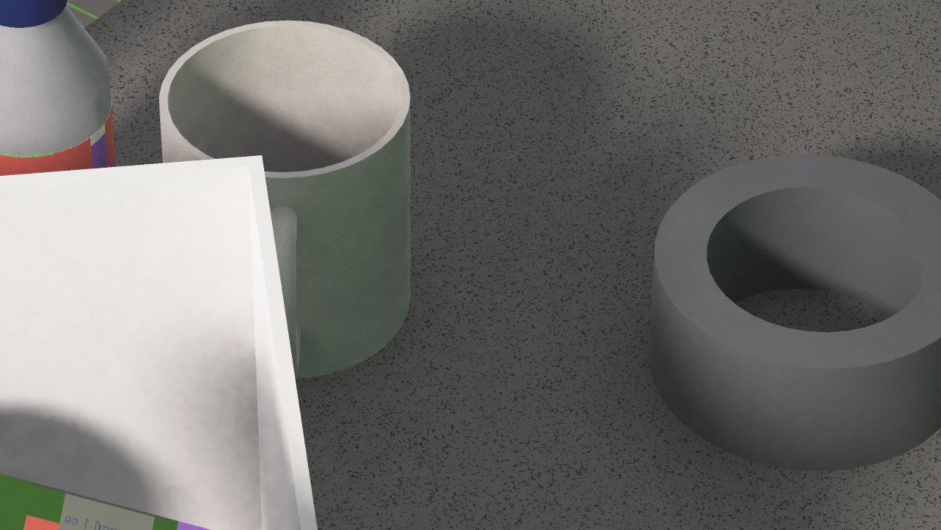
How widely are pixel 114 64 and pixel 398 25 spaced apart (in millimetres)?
113

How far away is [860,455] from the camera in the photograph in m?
1.25

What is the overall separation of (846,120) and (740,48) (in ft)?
0.19

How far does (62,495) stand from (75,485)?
0.26 m

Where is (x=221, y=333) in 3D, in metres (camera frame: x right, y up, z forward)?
(-0.078, -0.021, 1.149)

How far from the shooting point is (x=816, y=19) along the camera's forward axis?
4.745 ft

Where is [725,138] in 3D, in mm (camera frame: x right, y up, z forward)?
(97, 48, 1390)

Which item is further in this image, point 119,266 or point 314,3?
point 314,3

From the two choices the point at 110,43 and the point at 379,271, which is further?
the point at 110,43

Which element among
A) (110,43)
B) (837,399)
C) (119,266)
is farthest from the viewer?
(110,43)

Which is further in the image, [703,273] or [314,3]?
[314,3]

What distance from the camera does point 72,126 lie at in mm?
1242

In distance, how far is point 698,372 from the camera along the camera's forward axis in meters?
1.25

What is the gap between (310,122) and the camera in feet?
4.32

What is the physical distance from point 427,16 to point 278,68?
0.15m

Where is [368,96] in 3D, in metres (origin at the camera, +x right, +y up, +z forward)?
(-0.036, 0.059, 1.295)

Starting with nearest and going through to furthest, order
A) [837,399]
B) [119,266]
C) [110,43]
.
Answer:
[119,266]
[837,399]
[110,43]

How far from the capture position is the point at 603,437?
1267 millimetres

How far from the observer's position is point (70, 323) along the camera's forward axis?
1138 mm

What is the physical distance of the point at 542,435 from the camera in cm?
126.8

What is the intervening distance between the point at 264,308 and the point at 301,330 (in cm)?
19.0

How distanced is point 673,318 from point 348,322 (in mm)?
115

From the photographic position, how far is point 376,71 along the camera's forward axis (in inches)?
50.56
